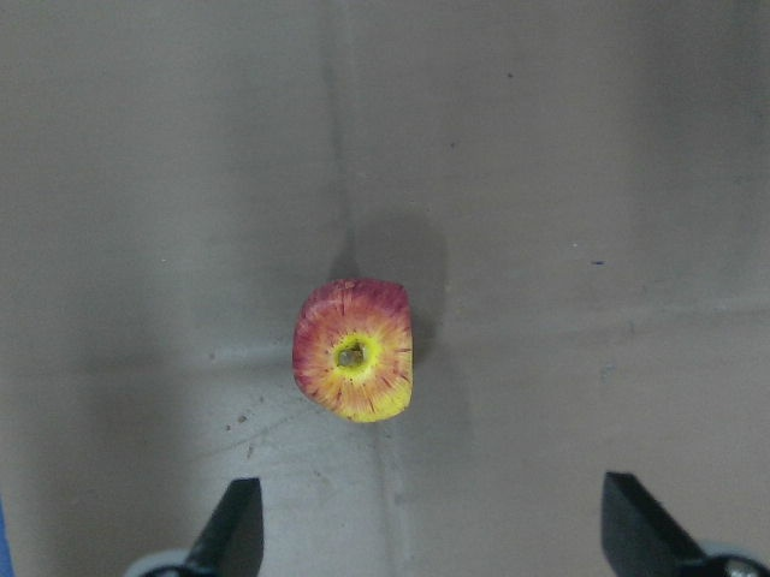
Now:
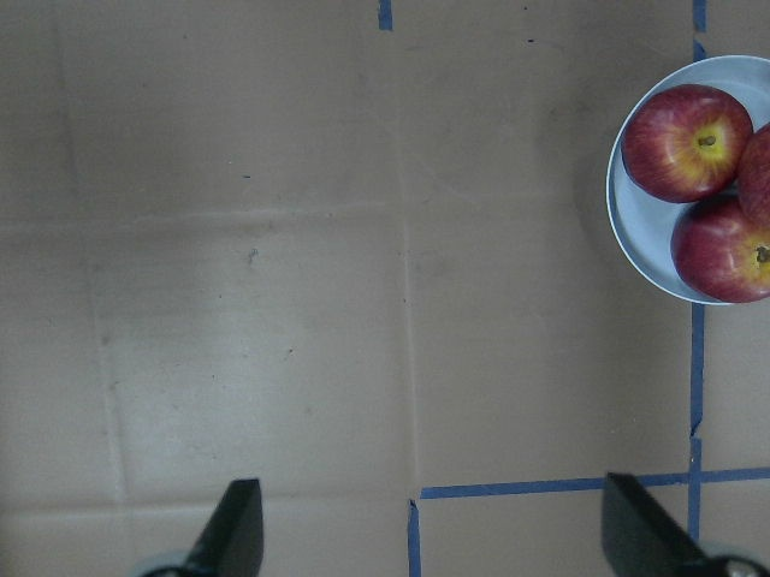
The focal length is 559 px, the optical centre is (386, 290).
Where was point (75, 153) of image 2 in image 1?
[358, 245]
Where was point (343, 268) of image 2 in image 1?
[735, 380]
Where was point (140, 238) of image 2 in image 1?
[449, 356]
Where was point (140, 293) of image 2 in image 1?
[449, 432]
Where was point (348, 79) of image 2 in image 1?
[740, 120]
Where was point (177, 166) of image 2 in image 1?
[501, 254]
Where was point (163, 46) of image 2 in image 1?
[480, 91]
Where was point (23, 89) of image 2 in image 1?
[286, 163]
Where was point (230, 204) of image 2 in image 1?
[575, 302]
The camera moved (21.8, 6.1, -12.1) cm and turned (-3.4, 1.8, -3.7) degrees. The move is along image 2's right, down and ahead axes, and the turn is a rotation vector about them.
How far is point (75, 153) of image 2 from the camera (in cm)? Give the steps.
Same point in image 1: (358, 245)
Lens distortion: small
Corrected for the turn = (358, 245) rotated by (3.4, -1.8, 3.7) degrees = (344, 209)
Parallax in x = 344 − 75 = 269 px
Pixels from centre = 344 − 386 = -42 px
Depth = (focal length × move right − pixels from centre × move ahead) / parallax = (559 × 21.8 − (-42) × (-12.1)) / 269 = (12186.2 − 508.2) / 269 = 11678 / 269 = 43.4 cm
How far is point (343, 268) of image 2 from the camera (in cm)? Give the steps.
Same point in image 1: (735, 380)
Lens distortion: small
Corrected for the turn = (735, 380) rotated by (3.4, -1.8, 3.7) degrees = (703, 366)
Parallax in x = 703 − 343 = 360 px
Pixels from centre = 703 − 386 = 317 px
Depth = (focal length × move right − pixels from centre × move ahead) / parallax = (559 × 21.8 − 317 × (-12.1)) / 360 = (12186.2 − (-3835.7)) / 360 = 16021.9 / 360 = 44.5 cm
